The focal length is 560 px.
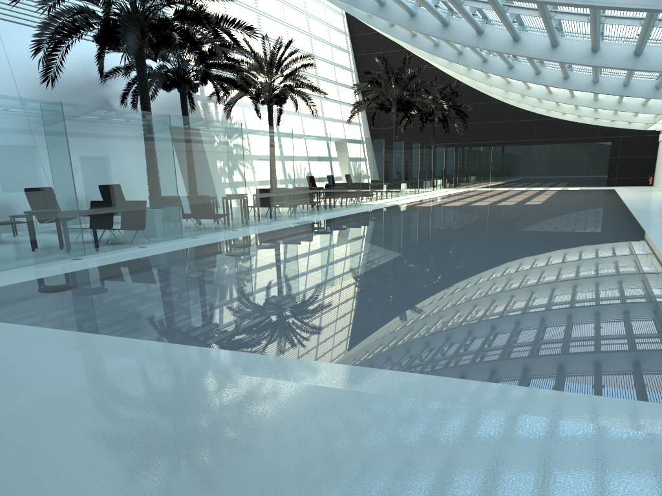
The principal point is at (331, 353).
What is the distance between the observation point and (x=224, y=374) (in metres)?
4.13

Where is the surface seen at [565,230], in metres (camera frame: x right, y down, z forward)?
(5.45, -2.85, 13.11)

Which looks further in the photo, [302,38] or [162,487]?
[302,38]

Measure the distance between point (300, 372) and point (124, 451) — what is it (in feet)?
5.07

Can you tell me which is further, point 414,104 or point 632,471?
point 414,104

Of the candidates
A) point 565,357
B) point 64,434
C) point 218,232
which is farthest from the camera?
point 218,232

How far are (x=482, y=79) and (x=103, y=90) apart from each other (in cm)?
1656

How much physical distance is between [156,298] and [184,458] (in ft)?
14.5

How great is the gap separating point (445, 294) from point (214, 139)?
9.20m

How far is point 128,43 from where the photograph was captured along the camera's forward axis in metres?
11.1

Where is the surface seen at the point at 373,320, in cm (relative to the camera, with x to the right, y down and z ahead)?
(43, -33, 571)

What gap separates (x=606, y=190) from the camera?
32307 mm

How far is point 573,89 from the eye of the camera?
63.4ft

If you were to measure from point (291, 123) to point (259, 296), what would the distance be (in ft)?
87.0

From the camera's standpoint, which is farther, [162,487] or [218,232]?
[218,232]

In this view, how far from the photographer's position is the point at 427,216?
706 inches

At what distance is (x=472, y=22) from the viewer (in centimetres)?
1347

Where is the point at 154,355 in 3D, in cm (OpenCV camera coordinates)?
(-147, 2, 470)

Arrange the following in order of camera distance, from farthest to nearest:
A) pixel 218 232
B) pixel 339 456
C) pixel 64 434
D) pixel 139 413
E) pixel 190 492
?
pixel 218 232, pixel 139 413, pixel 64 434, pixel 339 456, pixel 190 492

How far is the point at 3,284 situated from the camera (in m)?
8.10

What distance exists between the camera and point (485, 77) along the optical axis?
2575 centimetres

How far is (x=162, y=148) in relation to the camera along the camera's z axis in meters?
12.1

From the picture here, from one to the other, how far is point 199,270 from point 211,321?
11.0 feet
